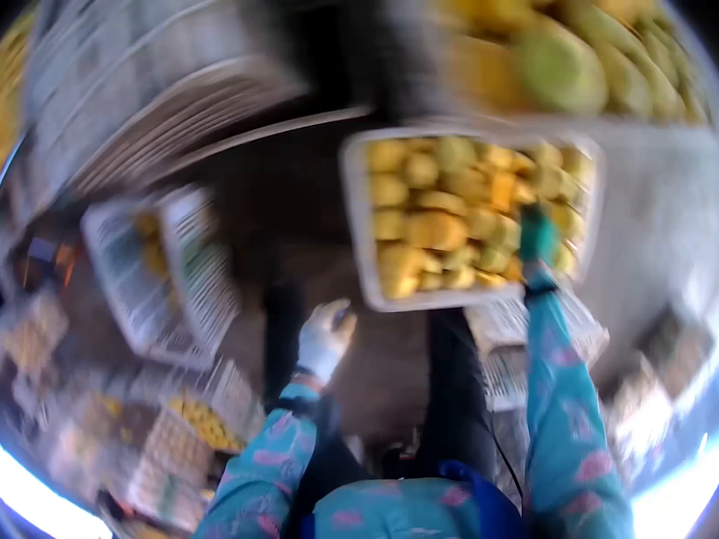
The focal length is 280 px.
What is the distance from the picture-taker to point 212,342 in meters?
0.742

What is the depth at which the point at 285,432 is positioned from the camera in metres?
0.325

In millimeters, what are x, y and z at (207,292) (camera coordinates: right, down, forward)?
(-435, 64, 706)

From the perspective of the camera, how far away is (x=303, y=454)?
0.323 meters

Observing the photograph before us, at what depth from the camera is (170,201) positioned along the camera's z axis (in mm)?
520

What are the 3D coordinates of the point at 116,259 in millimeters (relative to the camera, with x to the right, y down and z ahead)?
(-765, -38, 618)

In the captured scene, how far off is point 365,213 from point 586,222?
0.502m

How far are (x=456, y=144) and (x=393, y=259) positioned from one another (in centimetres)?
24.5

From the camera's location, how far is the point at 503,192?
44.6cm

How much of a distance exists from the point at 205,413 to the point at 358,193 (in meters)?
1.079

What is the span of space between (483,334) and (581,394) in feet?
1.480

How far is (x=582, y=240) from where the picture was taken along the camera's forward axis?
18.87 inches

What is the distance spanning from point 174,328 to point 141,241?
33.3 cm

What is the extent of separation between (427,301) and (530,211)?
293 millimetres

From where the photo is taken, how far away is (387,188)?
455 millimetres

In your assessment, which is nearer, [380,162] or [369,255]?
[380,162]

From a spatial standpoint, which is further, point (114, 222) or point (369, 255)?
point (114, 222)

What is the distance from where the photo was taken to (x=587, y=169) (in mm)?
400

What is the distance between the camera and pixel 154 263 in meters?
0.758

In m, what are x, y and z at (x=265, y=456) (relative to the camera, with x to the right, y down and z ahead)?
(-0.126, 0.254, 0.295)
